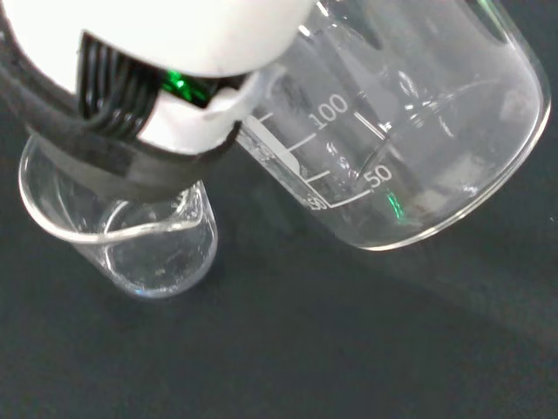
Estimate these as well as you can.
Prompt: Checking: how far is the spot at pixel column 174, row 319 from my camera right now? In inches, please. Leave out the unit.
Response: 11.2

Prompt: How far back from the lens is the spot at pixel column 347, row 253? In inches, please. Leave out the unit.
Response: 11.8

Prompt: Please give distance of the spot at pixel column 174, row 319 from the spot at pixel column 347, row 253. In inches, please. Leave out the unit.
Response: 4.0

